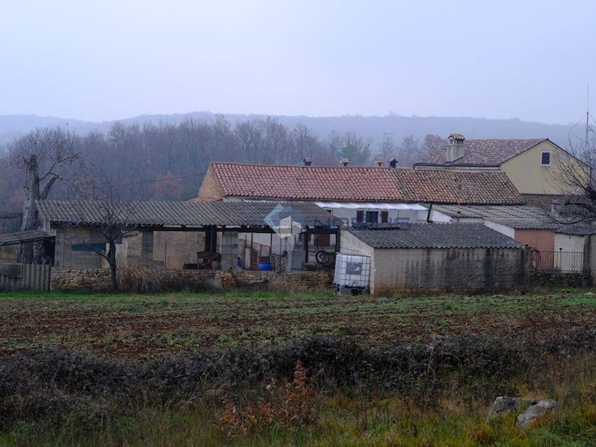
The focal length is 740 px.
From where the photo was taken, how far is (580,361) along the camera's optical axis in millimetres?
10098

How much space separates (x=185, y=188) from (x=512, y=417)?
73069mm

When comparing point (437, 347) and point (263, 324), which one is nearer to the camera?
point (437, 347)

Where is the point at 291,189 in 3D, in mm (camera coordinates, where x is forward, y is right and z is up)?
(41193, -370, 1871)

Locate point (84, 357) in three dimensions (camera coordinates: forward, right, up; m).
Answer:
(10.50, -2.97, -1.86)

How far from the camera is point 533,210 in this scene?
1574 inches

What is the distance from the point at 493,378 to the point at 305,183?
107ft

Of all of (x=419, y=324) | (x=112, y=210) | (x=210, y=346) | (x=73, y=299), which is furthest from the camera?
(x=112, y=210)

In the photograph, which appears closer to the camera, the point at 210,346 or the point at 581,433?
the point at 581,433

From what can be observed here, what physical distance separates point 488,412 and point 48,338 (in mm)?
9458

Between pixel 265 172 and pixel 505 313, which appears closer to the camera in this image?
pixel 505 313

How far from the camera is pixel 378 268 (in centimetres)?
2644

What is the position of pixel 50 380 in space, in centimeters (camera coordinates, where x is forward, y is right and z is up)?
(972, -317, -202)

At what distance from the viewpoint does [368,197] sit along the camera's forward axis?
135ft

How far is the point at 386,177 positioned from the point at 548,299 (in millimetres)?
21584

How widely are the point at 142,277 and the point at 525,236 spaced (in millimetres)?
16265

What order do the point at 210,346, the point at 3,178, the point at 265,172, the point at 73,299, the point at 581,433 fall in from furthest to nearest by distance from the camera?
the point at 3,178, the point at 265,172, the point at 73,299, the point at 210,346, the point at 581,433

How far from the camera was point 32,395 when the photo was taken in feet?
29.0

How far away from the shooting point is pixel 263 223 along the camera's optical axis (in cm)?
3013

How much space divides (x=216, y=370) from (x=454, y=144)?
45.3 metres

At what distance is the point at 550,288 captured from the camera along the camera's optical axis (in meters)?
28.3

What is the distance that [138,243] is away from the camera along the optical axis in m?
33.7

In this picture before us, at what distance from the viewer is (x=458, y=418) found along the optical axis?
317 inches
